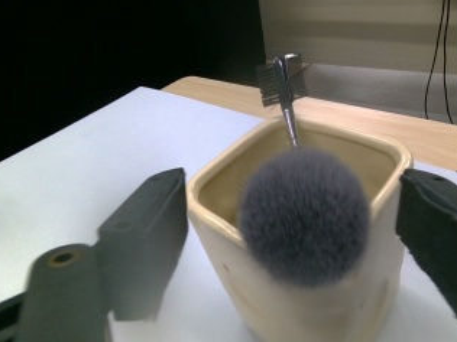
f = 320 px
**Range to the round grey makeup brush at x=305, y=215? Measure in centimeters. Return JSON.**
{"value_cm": 6.7}

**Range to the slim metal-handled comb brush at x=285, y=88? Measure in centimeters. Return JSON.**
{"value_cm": 16.8}

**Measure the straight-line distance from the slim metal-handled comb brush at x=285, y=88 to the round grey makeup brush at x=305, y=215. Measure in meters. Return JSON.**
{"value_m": 0.114}

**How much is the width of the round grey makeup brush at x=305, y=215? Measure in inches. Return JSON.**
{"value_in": 1.2}

